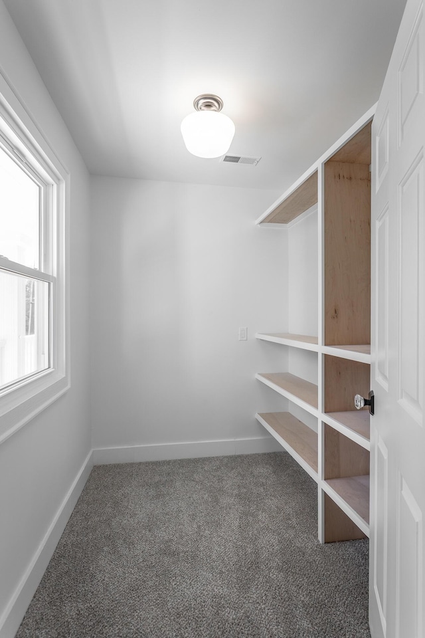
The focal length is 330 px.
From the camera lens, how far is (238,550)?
5.61 ft

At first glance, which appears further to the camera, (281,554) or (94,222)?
(94,222)

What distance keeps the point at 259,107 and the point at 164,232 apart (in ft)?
4.23

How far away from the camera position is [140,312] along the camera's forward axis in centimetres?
283

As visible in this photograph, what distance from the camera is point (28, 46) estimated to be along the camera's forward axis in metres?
1.44

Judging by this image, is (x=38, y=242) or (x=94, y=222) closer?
(x=38, y=242)

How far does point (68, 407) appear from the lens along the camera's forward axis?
81.9 inches

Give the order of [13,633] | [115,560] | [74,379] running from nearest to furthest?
[13,633]
[115,560]
[74,379]

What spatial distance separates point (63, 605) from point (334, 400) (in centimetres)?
153

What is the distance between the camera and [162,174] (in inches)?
107

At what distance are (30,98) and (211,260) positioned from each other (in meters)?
1.73

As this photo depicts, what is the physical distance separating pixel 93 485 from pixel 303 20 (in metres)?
2.91

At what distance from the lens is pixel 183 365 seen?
2.90 meters

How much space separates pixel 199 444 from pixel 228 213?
2.07 m

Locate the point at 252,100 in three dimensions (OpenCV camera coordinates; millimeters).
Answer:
(220, -1197, 1804)

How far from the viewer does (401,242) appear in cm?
94

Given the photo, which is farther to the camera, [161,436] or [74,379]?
[161,436]

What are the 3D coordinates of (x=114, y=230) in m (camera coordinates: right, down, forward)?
(-0.83, -0.74, 2.78)

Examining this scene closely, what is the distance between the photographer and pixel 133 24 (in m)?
1.33

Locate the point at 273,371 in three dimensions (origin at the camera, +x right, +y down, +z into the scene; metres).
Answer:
(0.57, 0.49, 3.07)

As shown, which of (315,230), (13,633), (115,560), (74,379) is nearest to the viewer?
(13,633)

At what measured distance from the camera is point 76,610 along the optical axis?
136cm

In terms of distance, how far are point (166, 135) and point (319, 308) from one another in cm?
148
